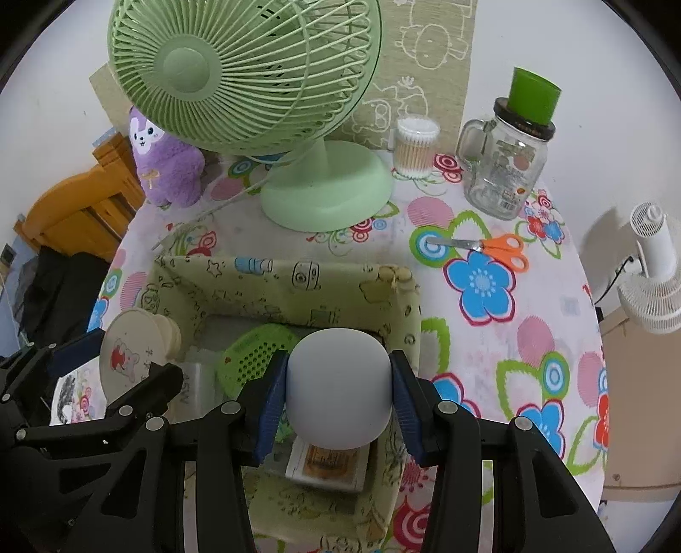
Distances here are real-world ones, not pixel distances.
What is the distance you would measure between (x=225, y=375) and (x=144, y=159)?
0.329 meters

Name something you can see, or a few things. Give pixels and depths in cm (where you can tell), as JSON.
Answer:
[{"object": "disc", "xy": [128, 353], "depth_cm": 12.3}, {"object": "white adapter", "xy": [192, 383], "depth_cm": 15.6}, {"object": "green lid", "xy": [534, 97]}, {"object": "cotton swab tub", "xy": [415, 147], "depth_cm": 27.7}, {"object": "green desk fan", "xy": [324, 200], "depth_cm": 28.8}]

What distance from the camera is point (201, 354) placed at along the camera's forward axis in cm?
19.4

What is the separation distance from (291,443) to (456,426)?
149 mm

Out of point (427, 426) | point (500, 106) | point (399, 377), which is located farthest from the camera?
point (500, 106)

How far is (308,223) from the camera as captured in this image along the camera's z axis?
290 mm

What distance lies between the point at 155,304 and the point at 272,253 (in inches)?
5.65

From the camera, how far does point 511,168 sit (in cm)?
21.2

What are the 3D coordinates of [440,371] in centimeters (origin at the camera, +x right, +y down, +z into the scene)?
(8.9, 7.0, 20.9)

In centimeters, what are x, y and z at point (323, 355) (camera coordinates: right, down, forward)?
(-0.6, 2.7, 10.8)

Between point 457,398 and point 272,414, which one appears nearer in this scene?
point 272,414

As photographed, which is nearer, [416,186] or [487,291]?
[487,291]

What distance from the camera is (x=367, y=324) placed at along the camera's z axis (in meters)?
0.194

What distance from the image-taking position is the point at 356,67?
0.111 meters

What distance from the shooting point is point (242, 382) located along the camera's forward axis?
17.7 cm

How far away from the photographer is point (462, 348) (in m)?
0.216

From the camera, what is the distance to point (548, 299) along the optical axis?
0.738 feet

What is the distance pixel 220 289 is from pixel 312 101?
0.470 ft
